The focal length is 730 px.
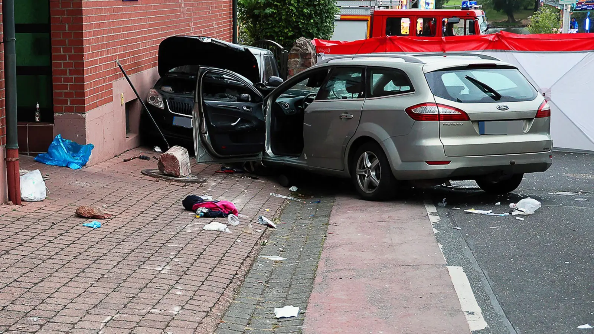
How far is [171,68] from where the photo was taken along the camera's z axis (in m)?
12.4

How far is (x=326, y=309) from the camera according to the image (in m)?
5.05

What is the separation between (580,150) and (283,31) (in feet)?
34.5

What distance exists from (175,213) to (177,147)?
203cm

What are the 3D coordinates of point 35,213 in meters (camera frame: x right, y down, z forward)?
(-2.52, 0.45, 7.04)

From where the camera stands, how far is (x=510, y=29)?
217ft

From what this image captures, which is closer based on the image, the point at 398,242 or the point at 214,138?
the point at 398,242

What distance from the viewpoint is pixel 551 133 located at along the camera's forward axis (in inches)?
537

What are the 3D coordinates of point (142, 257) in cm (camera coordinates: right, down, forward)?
(-127, 74, 602)

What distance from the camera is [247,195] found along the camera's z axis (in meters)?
9.02

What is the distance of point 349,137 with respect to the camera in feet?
28.7

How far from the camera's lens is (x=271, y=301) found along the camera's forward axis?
17.9 ft

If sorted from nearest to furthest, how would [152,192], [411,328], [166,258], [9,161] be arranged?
[411,328] → [166,258] → [9,161] → [152,192]

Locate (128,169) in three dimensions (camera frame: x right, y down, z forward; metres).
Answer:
(-2.28, 0.03, 9.87)

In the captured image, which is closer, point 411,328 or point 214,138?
point 411,328

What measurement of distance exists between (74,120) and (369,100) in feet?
12.5

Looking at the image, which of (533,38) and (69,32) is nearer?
(69,32)

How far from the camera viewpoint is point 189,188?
8.98m

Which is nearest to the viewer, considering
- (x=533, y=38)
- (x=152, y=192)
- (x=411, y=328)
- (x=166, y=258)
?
(x=411, y=328)

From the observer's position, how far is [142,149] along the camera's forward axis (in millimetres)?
11711

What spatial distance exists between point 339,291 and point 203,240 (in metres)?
1.77

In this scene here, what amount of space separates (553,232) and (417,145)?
5.64 ft

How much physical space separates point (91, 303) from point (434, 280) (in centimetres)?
251
